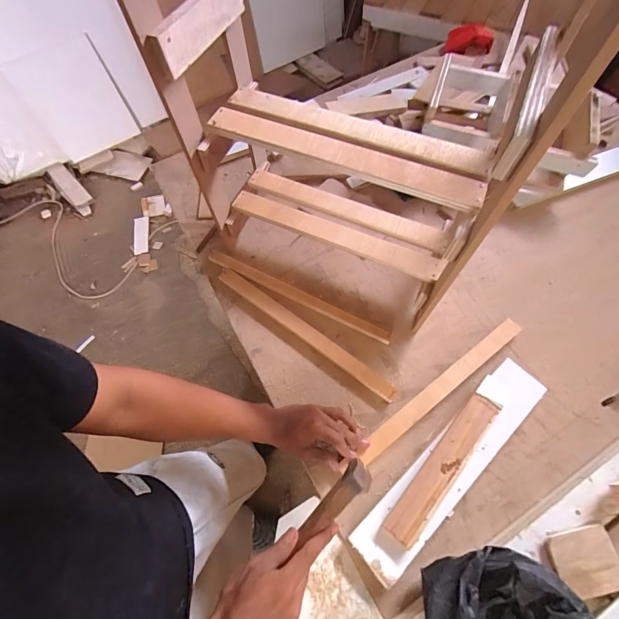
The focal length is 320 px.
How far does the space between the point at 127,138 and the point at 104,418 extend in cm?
200.8

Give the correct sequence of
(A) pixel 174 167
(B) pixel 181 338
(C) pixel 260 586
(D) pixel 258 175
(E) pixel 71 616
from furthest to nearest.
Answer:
(B) pixel 181 338, (A) pixel 174 167, (D) pixel 258 175, (C) pixel 260 586, (E) pixel 71 616

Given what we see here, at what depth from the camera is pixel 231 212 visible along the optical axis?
0.658 meters

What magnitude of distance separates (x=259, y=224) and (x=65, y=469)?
0.581 meters

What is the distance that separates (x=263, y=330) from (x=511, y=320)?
0.491 m

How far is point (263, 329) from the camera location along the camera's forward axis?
0.669 meters

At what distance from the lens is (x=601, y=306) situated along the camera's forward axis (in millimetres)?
679

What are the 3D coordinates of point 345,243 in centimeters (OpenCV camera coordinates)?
(6.9, -12.9, 62.4)

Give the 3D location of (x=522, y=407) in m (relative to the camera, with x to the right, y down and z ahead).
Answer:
(0.365, 0.167, 0.573)

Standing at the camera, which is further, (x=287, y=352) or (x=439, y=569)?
(x=287, y=352)

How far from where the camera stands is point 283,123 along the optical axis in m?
0.512

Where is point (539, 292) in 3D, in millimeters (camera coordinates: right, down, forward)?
(476, -37, 683)

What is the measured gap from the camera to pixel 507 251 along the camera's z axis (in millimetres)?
724

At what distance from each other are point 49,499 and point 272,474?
1.042m

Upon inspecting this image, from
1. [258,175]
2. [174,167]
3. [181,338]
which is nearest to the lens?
[258,175]

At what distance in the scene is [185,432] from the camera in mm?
440

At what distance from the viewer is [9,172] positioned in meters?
1.701

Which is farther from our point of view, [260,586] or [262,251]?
[262,251]

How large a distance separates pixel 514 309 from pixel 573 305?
0.123 metres

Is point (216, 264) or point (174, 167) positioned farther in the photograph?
point (174, 167)

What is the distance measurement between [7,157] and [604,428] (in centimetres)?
258.3

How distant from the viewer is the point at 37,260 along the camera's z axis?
160.8 cm

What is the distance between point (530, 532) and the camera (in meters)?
0.487
